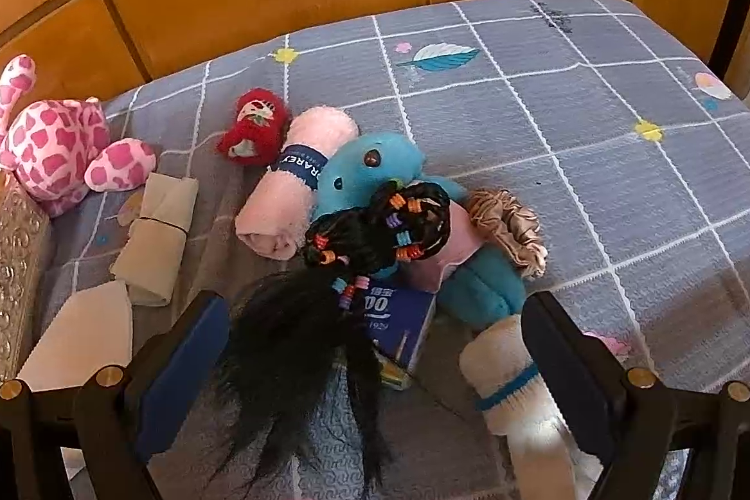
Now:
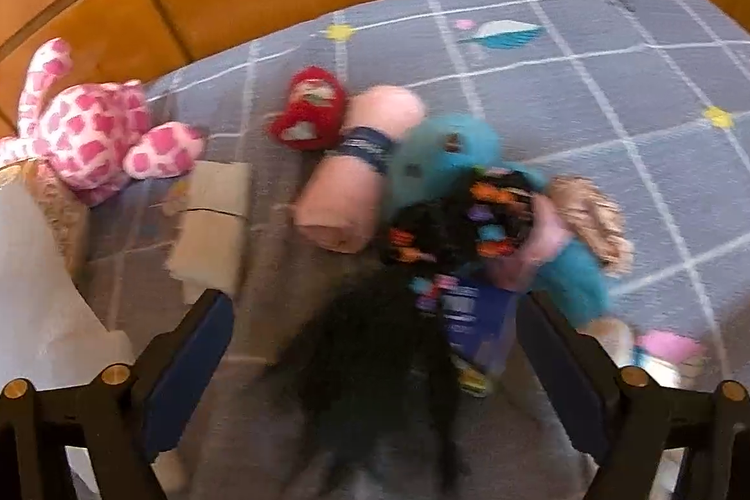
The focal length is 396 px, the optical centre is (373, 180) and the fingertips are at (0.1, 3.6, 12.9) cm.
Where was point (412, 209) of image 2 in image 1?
[332, 217]
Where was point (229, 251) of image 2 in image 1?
[172, 259]
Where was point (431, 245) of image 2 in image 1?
[345, 249]
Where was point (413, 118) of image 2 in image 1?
[346, 137]
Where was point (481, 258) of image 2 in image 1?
[398, 262]
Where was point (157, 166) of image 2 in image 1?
[113, 179]
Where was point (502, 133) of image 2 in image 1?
[431, 150]
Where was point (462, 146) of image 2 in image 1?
[381, 161]
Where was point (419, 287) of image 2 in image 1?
[341, 288]
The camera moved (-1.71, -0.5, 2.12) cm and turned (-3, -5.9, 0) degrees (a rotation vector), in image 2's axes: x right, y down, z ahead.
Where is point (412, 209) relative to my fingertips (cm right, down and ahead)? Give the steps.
Match in image 1: (332, 217)
Lens distortion: small
Without the rotation = (332, 217) rotated by (3, 5.9, 0) degrees = (373, 196)
Disparity in x = 373 - 412 = -39 px
Pixels from centre = 373 - 373 = 0 px
Depth = (focal length * move right - pixels from centre * move ahead) / disparity = (396 * (-1.71) - 0 * 2.12) / (-39) = (-677.16 - 0) / (-39) = -677.16 / (-39) = 17.4 cm
Right of the camera = (x - centre x) * depth / focal length = (412 - 373) * 17.4 / 396 = 1.7 cm
Down from the camera = (y - centre y) * depth / focal length = (209 - 180) * 17.4 / 396 = 1.3 cm
Offset = (right, down, depth) - fingertips = (1.7, 1.3, 17.4) - (0.1, 3.6, 12.9) = (1.6, -2.3, 4.5) cm
Is that point where the fingertips would close? no
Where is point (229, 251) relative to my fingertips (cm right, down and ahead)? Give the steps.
Match in image 1: (172, 259)
Lens distortion: too large to triangulate
Depth by eye ~ 24.1 cm
Right of the camera ~ -9.3 cm
Down from the camera ~ 4.6 cm
Offset = (right, down, depth) - fingertips = (-9.3, 4.6, 24.1) - (0.1, 3.6, 12.9) = (-9.4, 1.0, 11.2) cm
Is that point where the fingertips would close? no
